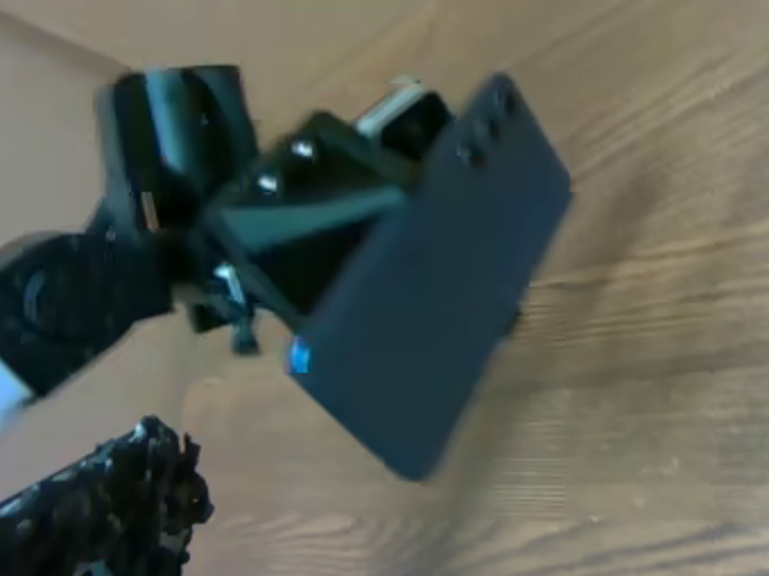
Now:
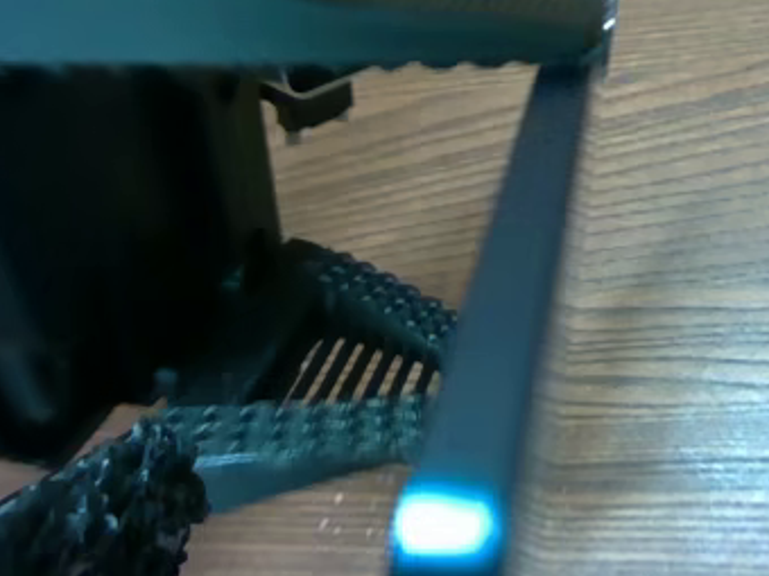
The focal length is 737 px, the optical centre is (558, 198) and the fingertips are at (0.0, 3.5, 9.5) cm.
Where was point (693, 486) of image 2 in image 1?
[759, 361]
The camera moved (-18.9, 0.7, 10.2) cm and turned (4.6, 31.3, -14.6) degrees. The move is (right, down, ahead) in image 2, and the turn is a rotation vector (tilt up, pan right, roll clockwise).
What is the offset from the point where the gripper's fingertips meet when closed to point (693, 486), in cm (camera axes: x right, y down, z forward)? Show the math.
Same point in image 1: (759, 361)
Lens distortion: small
With the camera's turn undone = (759, 361) rotated by (-4.6, -31.3, 14.6) degrees = (291, 423)
Shift in x = 291 - 693 = -402 px
Pixels from centre = 291 - 558 = -267 px
Depth = (focal length × move right - pixels from centre × move ahead) / shift = (737 × (-18.9) - (-267) × 10.2) / (-402) = (-13929.3 - (-2723.4)) / (-402) = -11205.9 / (-402) = 27.9 cm
Right of the camera = (x - centre x) × depth / focal length = (693 - 558) × 27.9 / 737 = 5.1 cm
Down from the camera = (y - centre y) × depth / focal length = (486 - 198) × 27.9 / 737 = 10.9 cm
From the fingertips = (right, down, depth) - fingertips = (5.1, 10.9, 27.9) - (0.0, 3.5, 9.5) = (5.1, 7.4, 18.4) cm
Would the fingertips close on that exact spot? no
